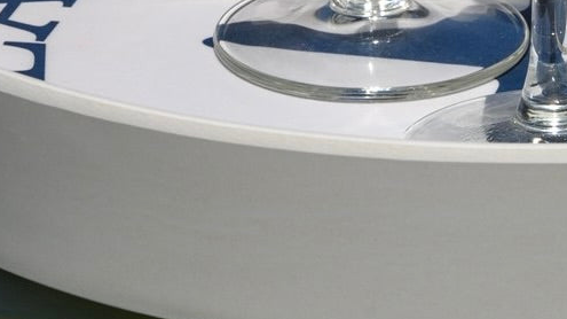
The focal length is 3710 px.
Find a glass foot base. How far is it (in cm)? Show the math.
Pixel: (371, 45)
Edges: (212, 45), (527, 38)
Size in pixels = √((527 - 212)² + (45 - 38)²) = 315 px
True size ≈ 6.7 cm
Distance from the camera = focal length × true size / size in pixels = 3710 × 6.7 / 315 = 78.9 cm
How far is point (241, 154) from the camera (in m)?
0.677
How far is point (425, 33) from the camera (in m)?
0.797
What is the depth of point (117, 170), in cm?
68.8
